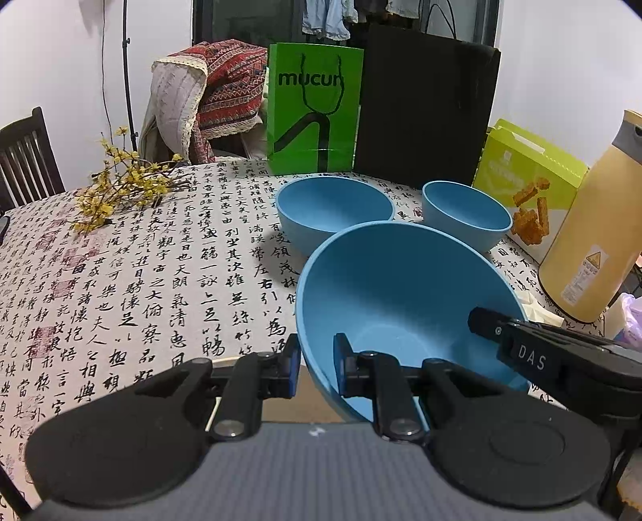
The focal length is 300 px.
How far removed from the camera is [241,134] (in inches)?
44.59

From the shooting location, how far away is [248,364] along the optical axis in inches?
3.69

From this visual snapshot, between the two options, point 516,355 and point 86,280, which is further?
point 86,280

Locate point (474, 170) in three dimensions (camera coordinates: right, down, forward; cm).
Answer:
(32.4, -20.1, 54.1)

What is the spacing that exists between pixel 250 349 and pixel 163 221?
0.304 meters

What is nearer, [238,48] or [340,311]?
[340,311]

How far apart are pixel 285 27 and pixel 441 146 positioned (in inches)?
69.03

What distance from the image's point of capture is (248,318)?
1.046 feet

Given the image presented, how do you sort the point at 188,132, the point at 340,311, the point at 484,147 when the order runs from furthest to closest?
the point at 188,132 → the point at 484,147 → the point at 340,311

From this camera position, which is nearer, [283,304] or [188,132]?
[283,304]

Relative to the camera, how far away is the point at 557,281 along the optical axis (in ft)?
1.162

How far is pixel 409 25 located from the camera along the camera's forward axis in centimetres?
222.8

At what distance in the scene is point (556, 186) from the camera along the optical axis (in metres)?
0.373

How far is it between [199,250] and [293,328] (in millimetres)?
190

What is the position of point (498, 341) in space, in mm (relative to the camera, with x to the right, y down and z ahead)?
(113, 47, 159)

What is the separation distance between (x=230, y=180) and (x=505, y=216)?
0.524 meters

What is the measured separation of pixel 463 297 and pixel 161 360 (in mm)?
284

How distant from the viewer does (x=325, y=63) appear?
1.578 feet

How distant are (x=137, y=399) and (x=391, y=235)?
0.625 feet

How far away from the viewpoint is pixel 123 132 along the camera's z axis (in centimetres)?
44.5

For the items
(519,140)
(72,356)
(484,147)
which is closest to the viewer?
(72,356)

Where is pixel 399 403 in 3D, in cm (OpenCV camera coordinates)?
(2.1, 3.5, 7.0)

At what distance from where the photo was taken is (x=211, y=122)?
0.995m
